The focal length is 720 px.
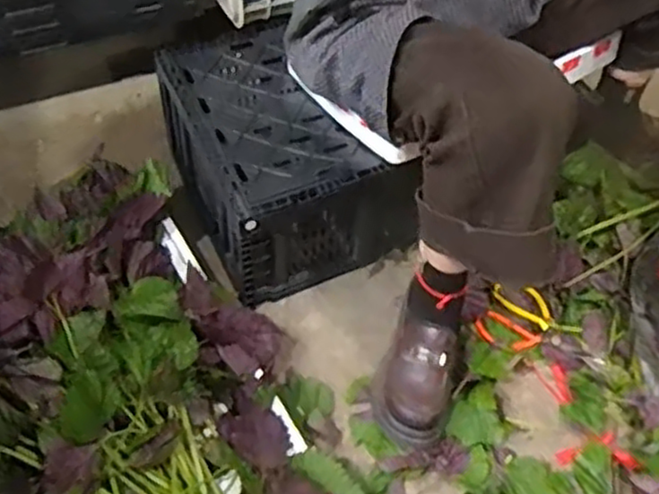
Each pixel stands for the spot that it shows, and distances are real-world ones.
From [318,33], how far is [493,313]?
486 mm

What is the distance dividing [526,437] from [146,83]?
0.928m

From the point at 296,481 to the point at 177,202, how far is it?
519 millimetres

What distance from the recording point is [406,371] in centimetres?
98.6

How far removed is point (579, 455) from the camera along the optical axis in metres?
1.001

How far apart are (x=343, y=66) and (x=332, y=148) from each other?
0.485ft

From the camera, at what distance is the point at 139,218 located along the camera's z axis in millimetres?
993

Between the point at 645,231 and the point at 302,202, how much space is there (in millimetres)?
555

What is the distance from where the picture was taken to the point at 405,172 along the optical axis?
1019mm

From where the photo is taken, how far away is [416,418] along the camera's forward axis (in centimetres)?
96.8

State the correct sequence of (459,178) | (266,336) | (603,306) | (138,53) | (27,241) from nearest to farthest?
(459,178), (27,241), (266,336), (603,306), (138,53)

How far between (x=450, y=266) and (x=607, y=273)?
345 millimetres

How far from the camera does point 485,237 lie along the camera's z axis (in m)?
0.778

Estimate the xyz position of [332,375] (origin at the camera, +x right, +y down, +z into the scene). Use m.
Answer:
(0.001, 0.176, 1.044)

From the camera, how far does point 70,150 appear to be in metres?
1.321

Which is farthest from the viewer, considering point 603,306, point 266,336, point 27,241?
point 603,306

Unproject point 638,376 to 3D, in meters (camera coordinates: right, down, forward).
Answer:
(0.429, 0.174, 1.067)

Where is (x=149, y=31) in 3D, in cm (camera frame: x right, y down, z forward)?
(-35.4, -42.3, 135.6)

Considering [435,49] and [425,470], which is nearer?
[435,49]

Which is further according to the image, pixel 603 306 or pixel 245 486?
pixel 603 306

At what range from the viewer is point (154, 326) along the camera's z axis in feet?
2.973

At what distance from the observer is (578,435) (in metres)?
1.017
